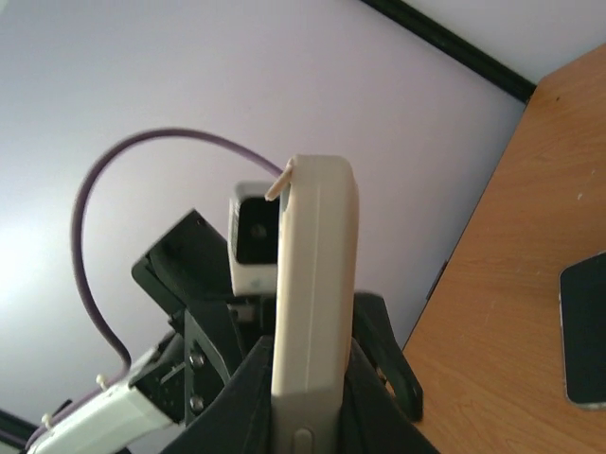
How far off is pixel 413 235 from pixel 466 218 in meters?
0.119

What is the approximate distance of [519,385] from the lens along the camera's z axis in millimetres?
388

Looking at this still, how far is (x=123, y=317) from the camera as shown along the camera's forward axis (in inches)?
26.47

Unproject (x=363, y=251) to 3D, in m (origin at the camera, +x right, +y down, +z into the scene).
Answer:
(0.119, 0.051, 0.728)

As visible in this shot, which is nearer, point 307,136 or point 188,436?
point 188,436

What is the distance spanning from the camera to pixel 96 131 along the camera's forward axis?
0.673m

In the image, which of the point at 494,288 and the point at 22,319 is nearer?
the point at 494,288

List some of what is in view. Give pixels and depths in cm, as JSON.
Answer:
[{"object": "phone", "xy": [589, 331], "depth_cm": 33.7}]

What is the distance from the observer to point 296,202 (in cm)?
6.3

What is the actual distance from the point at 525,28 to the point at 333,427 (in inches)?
31.33

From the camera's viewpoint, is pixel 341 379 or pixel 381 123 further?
pixel 381 123

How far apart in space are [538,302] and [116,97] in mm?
741

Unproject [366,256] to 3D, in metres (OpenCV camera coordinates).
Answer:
(0.126, 0.062, 0.729)

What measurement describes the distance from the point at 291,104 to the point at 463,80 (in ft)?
1.193

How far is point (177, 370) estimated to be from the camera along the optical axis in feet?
0.952

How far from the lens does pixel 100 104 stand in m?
0.675

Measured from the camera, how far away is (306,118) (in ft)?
2.364

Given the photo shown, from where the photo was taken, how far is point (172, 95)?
69.1 cm
